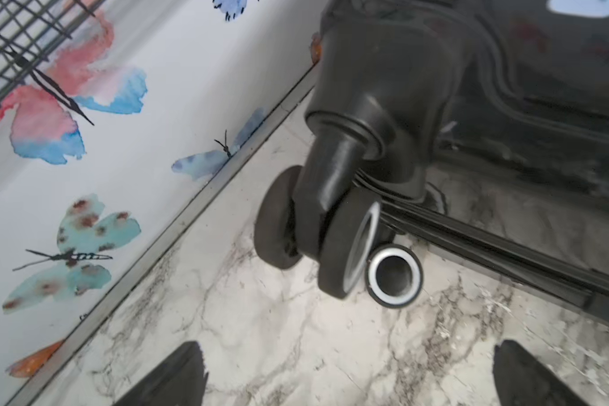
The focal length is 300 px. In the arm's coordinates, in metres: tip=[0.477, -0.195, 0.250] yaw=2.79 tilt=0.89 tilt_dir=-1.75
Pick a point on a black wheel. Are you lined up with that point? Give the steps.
Black wheel: at (395, 273)
Where the gripper would land if lowered vertically: (389, 329)
Error right in the image ~ 0.011 m
Error up in the image ~ 0.048 m
Image right, in the arm's axes = (cos(yaw), sin(yaw)) = (cos(2.79), sin(2.79)) = (-0.939, 0.344)
Image up, in the arm's axes = (-sin(yaw), cos(yaw)) = (-0.344, -0.939)
Move = error right * image right + error up * image up = 0.011 * (-0.939, 0.344) + 0.048 * (-0.344, -0.939) = (-0.027, -0.041) m
Goal = tip + move = (0.477, -0.195) + (-0.027, -0.041) = (0.450, -0.236) m
Distance to move = sqrt((-0.027)**2 + (-0.041)**2) = 0.049 m
Lined up (within 0.02 m)? 0.049 >= 0.02, so no
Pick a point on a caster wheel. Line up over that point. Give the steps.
Caster wheel: at (276, 249)
Where the gripper would land if lowered vertically: (389, 329)
Error right in the image ~ -0.043 m
Error up in the image ~ 0.041 m
Image right, in the arm's axes = (cos(yaw), sin(yaw)) = (cos(2.79), sin(2.79)) = (-0.939, 0.344)
Image up, in the arm's axes = (-sin(yaw), cos(yaw)) = (-0.344, -0.939)
Move = error right * image right + error up * image up = -0.043 * (-0.939, 0.344) + 0.041 * (-0.344, -0.939) = (0.026, -0.053) m
Goal = tip + move = (0.477, -0.195) + (0.026, -0.053) = (0.503, -0.248) m
Distance to move = sqrt(0.026**2 + (-0.053)**2) = 0.059 m
Lined up before the move (within 0.02 m)? 0.059 >= 0.02, so no
